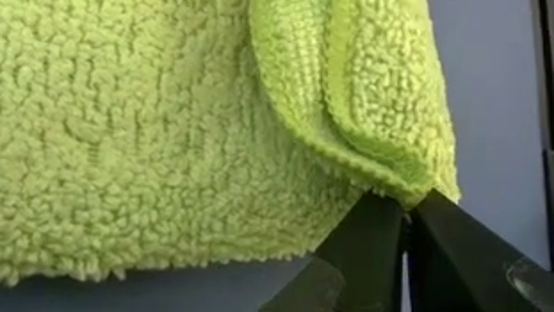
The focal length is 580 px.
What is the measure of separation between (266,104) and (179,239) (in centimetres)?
3.6

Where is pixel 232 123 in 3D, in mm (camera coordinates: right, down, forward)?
(-10, -7, 132)

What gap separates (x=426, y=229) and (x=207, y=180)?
5.8cm

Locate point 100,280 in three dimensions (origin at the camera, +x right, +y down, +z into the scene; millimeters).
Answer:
(-33, 23, 117)

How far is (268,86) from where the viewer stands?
4.64 inches

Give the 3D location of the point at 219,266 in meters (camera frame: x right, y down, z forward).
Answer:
(-0.012, 0.024, 0.132)

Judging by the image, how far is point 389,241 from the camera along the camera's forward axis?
7.9 centimetres

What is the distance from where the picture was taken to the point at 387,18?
0.115 metres

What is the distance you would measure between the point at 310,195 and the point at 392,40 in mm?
40

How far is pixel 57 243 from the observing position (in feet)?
0.369

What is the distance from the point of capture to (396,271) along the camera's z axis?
0.073 meters

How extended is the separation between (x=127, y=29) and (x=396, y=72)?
0.185 feet

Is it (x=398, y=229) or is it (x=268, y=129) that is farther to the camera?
(x=268, y=129)

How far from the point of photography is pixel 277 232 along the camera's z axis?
5.22 inches

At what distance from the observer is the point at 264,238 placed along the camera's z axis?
0.132 m

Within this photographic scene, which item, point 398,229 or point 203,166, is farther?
point 203,166

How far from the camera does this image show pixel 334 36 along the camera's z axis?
113 millimetres

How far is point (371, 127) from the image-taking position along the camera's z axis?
110 millimetres
